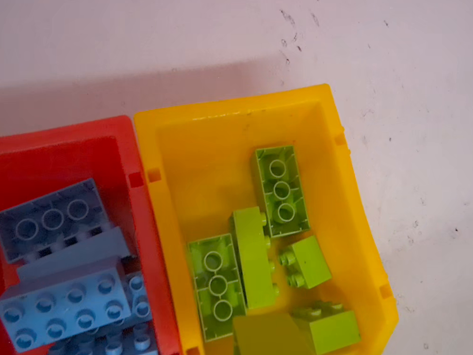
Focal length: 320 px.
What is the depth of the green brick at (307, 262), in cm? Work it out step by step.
Physical size ≈ 3.0 cm
Edge pixels: (286, 272), (323, 256)
Apparent size = √((323 - 286)² + (272 - 256)²) = 40 px
Depth = focal length × physical size / apparent size = 320 × 3.0 / 40 = 24.0 cm
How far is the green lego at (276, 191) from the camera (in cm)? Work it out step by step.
Physical size ≈ 3.5 cm
Edge pixels: (257, 195), (301, 186)
Apparent size = √((301 - 257)² + (195 - 186)²) = 45 px
Depth = focal length × physical size / apparent size = 320 × 3.5 / 45 = 24.9 cm
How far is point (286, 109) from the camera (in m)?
0.19
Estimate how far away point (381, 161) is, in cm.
28.7
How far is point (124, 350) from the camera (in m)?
0.19
